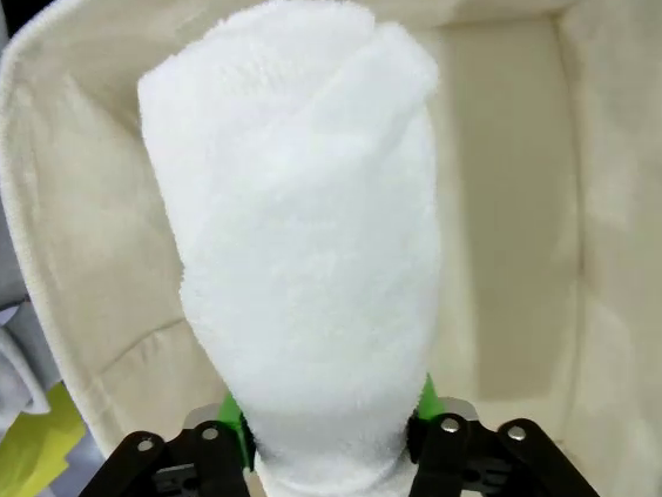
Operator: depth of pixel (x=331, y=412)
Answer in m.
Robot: approx. 0.105 m
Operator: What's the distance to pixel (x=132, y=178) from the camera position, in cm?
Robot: approx. 17.7 cm
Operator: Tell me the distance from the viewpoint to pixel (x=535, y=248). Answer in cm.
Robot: approx. 21.1 cm
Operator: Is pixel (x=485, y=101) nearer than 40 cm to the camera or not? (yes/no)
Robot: yes
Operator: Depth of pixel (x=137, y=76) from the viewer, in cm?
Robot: approx. 16.3 cm
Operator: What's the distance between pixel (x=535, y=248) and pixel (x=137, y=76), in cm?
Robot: approx. 21.4 cm
